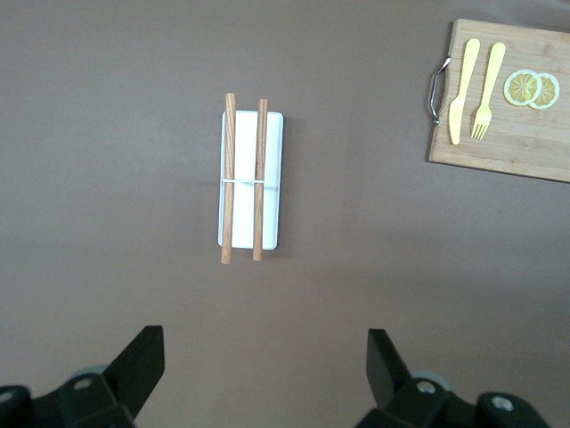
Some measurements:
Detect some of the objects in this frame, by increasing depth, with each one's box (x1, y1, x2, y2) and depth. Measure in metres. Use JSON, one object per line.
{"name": "wooden stick", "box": [221, 93, 236, 264], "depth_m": 0.480}
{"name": "wooden stick", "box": [253, 99, 268, 260], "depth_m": 0.502}
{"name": "yellow knife", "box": [449, 38, 480, 144], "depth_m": 0.574}
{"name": "lemon slice", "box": [503, 69, 542, 106], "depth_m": 0.579}
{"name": "lemon slice", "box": [529, 73, 559, 110], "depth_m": 0.580}
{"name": "white rectangular tray", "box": [218, 111, 283, 250], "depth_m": 0.581}
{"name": "yellow fork", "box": [471, 43, 506, 140], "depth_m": 0.581}
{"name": "wooden cutting board", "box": [429, 20, 570, 182], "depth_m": 0.589}

